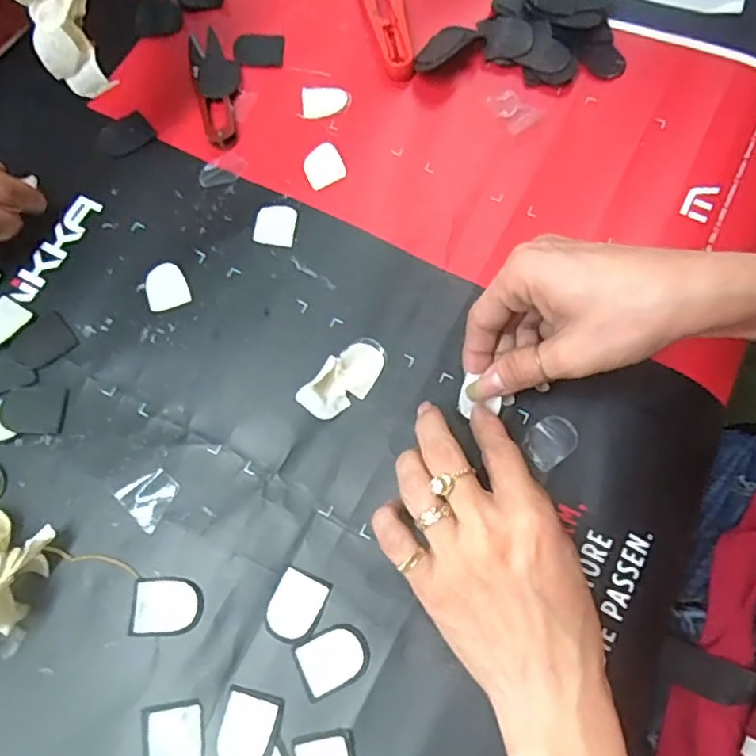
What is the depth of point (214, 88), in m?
0.415
